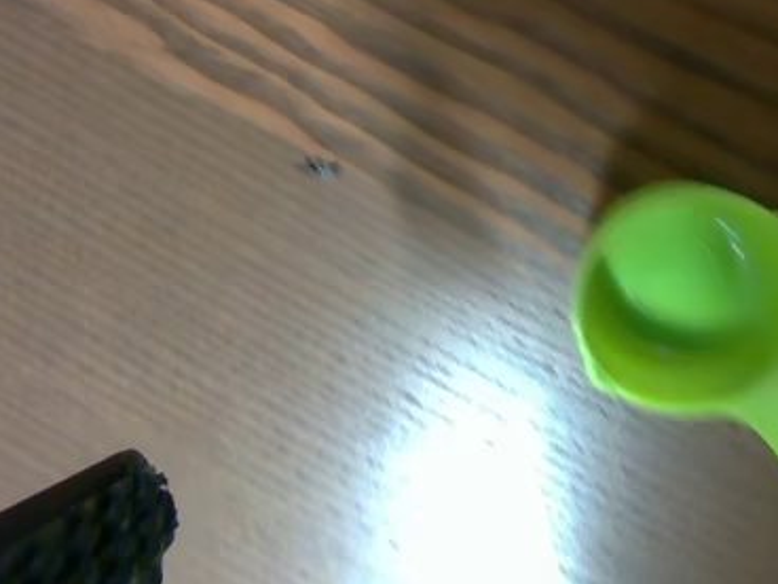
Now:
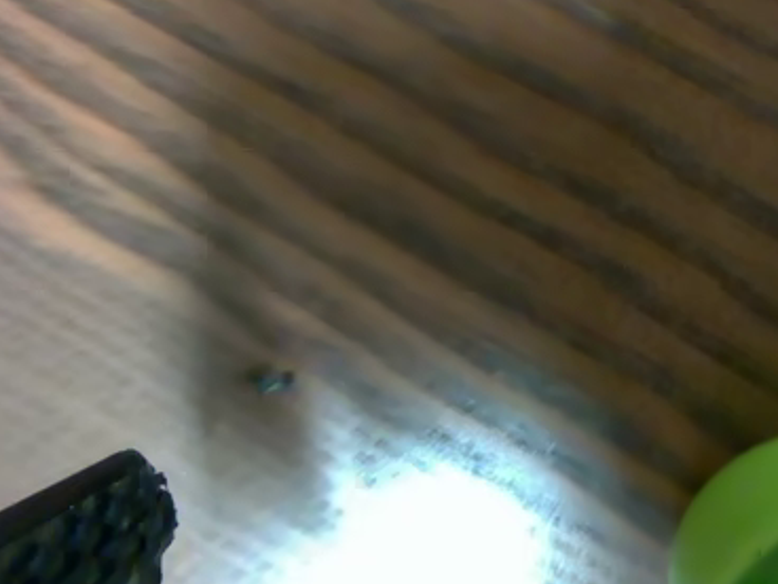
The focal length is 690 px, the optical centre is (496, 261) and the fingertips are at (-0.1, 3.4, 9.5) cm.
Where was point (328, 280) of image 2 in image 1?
[358, 98]
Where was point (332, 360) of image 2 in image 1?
[363, 153]
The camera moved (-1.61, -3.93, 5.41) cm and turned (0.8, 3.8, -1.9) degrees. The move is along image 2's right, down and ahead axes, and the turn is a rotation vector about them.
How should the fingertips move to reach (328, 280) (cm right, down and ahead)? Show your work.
In image 1: (358, 98)
Lens distortion: small
Corrected for the turn = (358, 98) rotated by (-0.8, -3.8, 1.9) degrees = (316, 100)
Shift in y = 100 − 280 = -180 px
Pixels from centre = 100 − 261 = -161 px
Depth = (focal length × move down − pixels from centre × move ahead) ÷ shift = (690 × (-3.93) − (-161) × 5.41) ÷ (-180) = (-2711.7 − (-871.01)) ÷ (-180) = -1840.69 ÷ (-180) = 10.2 cm
Right of the camera = (x − centre x) × depth ÷ focal length = (328 − 496) × 10.2 ÷ 690 = -2.5 cm
Down from the camera = (y − centre y) × depth ÷ focal length = (280 − 261) × 10.2 ÷ 690 = 0.3 cm
Offset = (right, down, depth) − fingertips = (-2.5, 0.3, 10.2) − (-0.1, 3.4, 9.5) = (-2.4, -3.1, 0.7) cm
Between the fingers? no
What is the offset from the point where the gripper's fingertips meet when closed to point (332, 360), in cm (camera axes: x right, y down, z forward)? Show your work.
In image 1: (363, 153)
Lens distortion: small
Corrected for the turn = (363, 153) rotated by (-0.8, -3.8, 1.9) degrees = (319, 156)
Shift in y = 156 − 360 = -204 px
Pixels from centre = 156 − 261 = -105 px
Depth = (focal length × move down − pixels from centre × move ahead) ÷ shift = (690 × (-3.93) − (-105) × 5.41) ÷ (-204) = (-2711.7 − (-568.05)) ÷ (-204) = -2143.65 ÷ (-204) = 10.5 cm
Right of the camera = (x − centre x) × depth ÷ focal length = (332 − 496) × 10.5 ÷ 690 = -2.5 cm
Down from the camera = (y − centre y) × depth ÷ focal length = (360 − 261) × 10.5 ÷ 690 = 1.5 cm
Offset = (right, down, depth) − fingertips = (-2.5, 1.5, 10.5) − (-0.1, 3.4, 9.5) = (-2.4, -1.9, 1.0) cm
Between the fingers? no
